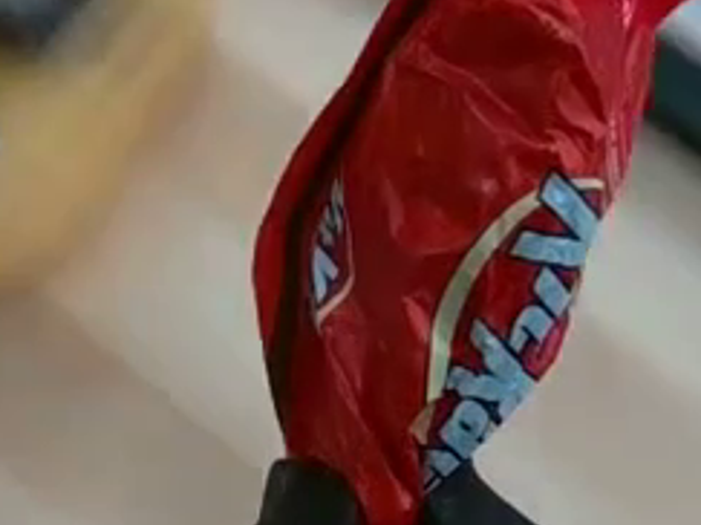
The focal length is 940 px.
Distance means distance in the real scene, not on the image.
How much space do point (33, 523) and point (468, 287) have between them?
7.36 inches

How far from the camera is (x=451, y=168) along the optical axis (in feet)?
0.29

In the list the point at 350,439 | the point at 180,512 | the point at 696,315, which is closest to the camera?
the point at 350,439

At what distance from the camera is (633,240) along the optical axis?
0.865 ft

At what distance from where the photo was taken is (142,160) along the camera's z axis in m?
0.26

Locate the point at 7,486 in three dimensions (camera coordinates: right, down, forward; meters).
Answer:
(-0.090, 0.058, 0.237)

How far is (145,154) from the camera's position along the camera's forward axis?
263mm

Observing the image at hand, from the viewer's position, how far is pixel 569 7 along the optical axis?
3.45 inches

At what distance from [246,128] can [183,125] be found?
0.058 ft

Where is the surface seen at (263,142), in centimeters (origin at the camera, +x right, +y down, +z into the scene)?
(-2.5, -3.3, 26.5)

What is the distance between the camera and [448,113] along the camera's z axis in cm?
8.8

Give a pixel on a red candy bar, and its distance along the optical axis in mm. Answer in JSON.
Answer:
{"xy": [468, 212], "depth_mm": 87}

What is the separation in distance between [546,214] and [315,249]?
23 millimetres

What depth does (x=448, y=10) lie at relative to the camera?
87mm

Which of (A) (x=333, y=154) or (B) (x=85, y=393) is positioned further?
(B) (x=85, y=393)

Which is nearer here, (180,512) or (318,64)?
(180,512)

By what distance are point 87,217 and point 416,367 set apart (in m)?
0.19

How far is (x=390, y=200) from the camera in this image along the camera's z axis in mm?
90
